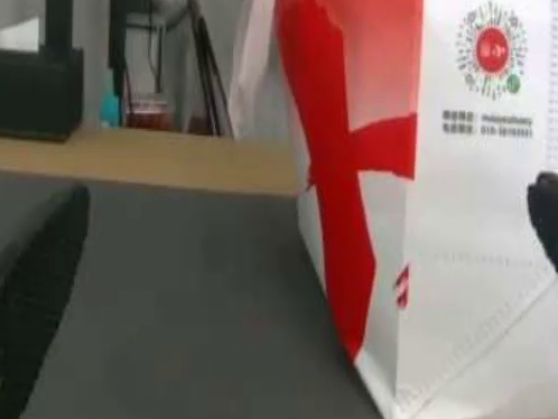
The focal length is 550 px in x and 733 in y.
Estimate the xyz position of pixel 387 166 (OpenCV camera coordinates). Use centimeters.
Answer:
(6.7, -2.1, 34.4)

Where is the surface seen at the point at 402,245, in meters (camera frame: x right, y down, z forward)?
(0.077, 0.016, 0.346)

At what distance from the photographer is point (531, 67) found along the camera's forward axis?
0.328 meters

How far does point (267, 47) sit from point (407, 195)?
0.393 feet

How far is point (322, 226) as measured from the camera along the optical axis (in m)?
0.402

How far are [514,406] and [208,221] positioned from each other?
0.354 meters

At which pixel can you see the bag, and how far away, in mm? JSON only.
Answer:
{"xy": [510, 128], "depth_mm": 331}

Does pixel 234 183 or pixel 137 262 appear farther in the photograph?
pixel 234 183

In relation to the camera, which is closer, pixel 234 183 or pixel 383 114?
pixel 383 114

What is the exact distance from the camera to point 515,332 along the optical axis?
357mm

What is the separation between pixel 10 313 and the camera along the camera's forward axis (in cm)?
8.8

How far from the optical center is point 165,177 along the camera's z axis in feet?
2.404

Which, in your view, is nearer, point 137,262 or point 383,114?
point 383,114

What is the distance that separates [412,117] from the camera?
1.085 feet

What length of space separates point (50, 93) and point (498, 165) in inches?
25.83

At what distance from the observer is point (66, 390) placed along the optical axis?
35.8 centimetres

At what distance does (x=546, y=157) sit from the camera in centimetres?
33.6

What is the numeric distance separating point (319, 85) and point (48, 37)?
0.776 m
